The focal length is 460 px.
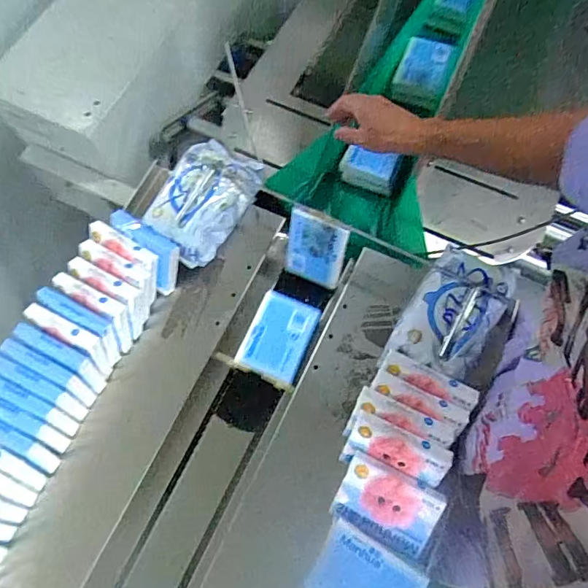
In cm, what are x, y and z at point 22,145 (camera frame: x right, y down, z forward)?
(-60.1, -32.9, 101.5)

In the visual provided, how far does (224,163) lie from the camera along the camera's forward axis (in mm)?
683

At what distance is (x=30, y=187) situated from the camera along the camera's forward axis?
1.121m

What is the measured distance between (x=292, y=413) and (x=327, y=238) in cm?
24.6

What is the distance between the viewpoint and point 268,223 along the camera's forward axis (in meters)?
0.817

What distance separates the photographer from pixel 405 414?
54.4 centimetres

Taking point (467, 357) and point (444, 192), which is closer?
point (467, 357)

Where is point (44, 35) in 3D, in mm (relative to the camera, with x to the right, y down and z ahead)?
(-544, -564, 999)

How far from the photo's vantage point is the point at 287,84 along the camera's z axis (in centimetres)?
95.9

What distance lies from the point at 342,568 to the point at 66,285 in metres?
0.517

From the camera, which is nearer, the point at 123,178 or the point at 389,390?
the point at 389,390

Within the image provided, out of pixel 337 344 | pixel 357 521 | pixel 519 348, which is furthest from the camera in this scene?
pixel 337 344

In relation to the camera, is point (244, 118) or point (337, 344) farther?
point (244, 118)

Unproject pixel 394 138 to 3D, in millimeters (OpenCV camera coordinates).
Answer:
(134, -206, 609)

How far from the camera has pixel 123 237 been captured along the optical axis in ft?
2.204

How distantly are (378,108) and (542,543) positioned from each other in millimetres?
543

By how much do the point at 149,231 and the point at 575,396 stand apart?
0.559 m

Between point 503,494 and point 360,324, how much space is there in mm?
332

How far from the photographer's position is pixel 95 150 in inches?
38.60

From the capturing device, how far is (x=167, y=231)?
66.9 cm

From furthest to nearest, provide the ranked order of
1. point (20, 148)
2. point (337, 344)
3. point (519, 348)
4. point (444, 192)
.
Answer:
point (20, 148) → point (444, 192) → point (337, 344) → point (519, 348)

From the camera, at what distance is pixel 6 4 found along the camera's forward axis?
957mm

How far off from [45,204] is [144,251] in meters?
0.682
